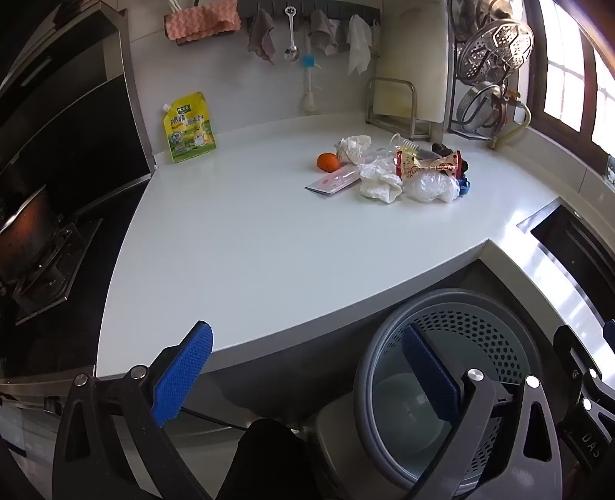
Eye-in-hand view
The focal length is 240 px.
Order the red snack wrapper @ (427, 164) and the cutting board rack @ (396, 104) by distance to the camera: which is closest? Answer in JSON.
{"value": "red snack wrapper"}

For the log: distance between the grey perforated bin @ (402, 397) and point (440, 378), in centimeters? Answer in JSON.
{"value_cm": 40.8}

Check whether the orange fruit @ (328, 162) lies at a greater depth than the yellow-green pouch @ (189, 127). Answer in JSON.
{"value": false}

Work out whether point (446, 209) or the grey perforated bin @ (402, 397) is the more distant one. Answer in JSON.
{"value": "grey perforated bin @ (402, 397)"}

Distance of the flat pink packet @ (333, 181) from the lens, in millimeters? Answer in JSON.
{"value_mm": 343}

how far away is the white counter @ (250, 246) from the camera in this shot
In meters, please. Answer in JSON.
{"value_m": 0.258}

